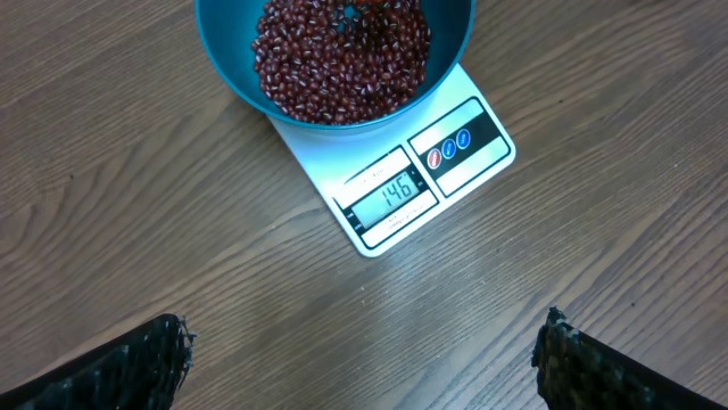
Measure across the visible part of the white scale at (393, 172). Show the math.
Actual size ≈ 15.1 cm
Edge pixels: (319, 191), (475, 86)
Size in pixels = sqrt((475 - 319)^2 + (191 - 86)^2) = 188 px
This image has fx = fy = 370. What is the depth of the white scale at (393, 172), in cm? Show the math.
Distance from the camera = focal length * actual size / size in pixels = 370 * 15.1 / 188 = 29.7 cm
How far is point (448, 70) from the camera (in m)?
0.212
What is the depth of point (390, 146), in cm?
29.0
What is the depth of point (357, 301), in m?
0.296
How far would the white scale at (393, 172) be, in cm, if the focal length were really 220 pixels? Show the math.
Distance from the camera = focal length * actual size / size in pixels = 220 * 15.1 / 188 = 17.7 cm
